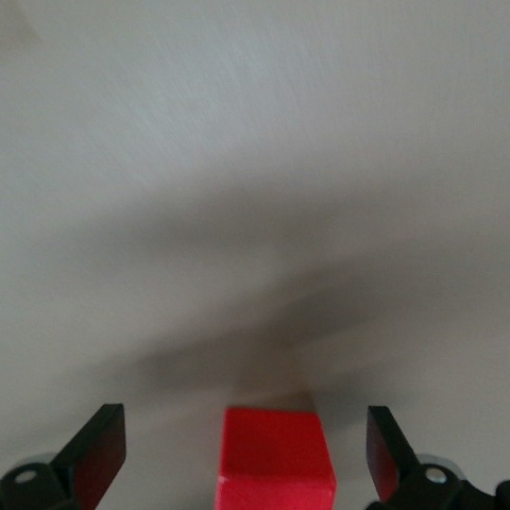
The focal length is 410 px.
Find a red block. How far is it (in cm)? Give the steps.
Location: (275, 462)
Endpoints: (221, 459), (329, 459)
Size in the image = 329 - 221 = 108 px
Real size ~ 4.5 cm
Distance = focal length * real size / size in the image = 410 * 4.5 / 108 = 17.1 cm
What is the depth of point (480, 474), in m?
0.225
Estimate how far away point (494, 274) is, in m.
0.198
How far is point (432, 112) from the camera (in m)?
0.176
